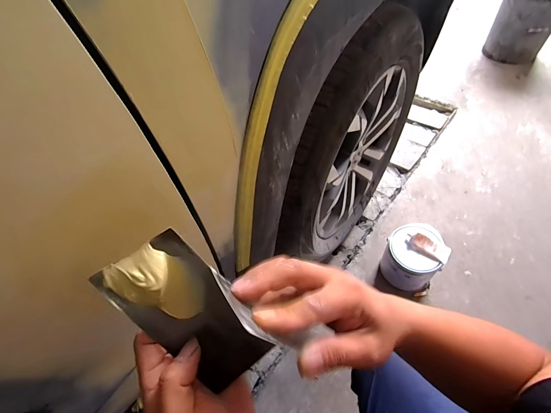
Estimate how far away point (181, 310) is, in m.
0.222
